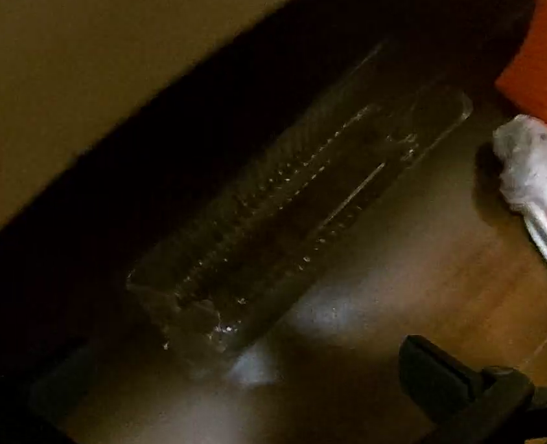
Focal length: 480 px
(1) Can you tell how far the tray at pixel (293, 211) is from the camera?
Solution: About 239 mm
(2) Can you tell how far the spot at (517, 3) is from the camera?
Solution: About 260 mm
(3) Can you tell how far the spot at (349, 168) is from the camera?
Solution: About 243 mm
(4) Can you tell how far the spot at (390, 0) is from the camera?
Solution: About 263 mm
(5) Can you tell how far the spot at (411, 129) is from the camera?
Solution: About 245 mm
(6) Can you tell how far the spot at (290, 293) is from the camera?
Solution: About 232 mm
